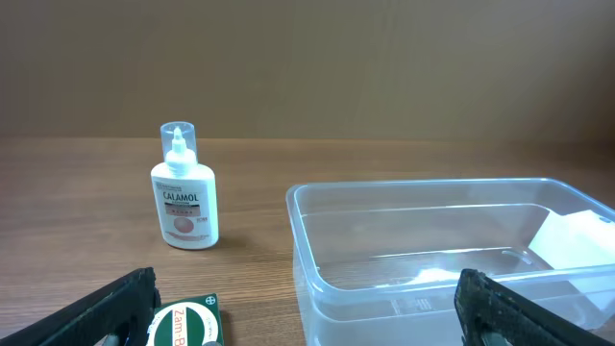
<question>The container at (391, 235) is fixed. To meet it, should the green Zam-Buk box at (186, 323) go farther from the camera or closer to the camera? Reply with one of those two words.</question>
<answer>farther</answer>
<question>To withdraw sideways from the small Calamol bottle, should the gripper move to the left or to the right?</question>
<answer>right</answer>
<question>Is the small Calamol bottle to the right of the container at (391, 235) or to the left of it, in the image?</question>
<answer>left</answer>
<question>Image-space vertical direction needed to move the container at (391, 235) onto the small Calamol bottle: up or down?</question>
<answer>up</answer>
<question>Ignoring left and right, is the green Zam-Buk box at (186, 323) up or down from the container at (391, 235) in the picture?</question>
<answer>down</answer>
<question>Left or right: which lateral move takes the gripper away from the green Zam-Buk box at (186, 323)?</question>
<answer>right</answer>
